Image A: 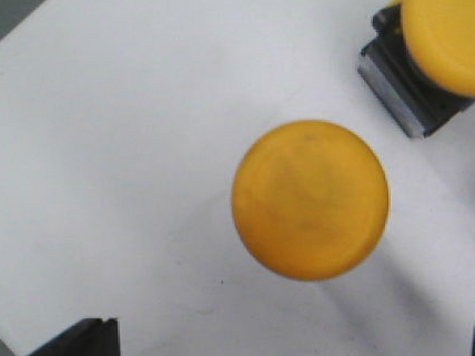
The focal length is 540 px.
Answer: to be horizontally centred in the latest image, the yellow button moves left.
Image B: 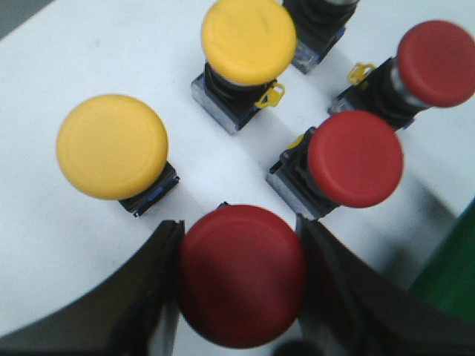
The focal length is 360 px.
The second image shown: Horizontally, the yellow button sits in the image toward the left.
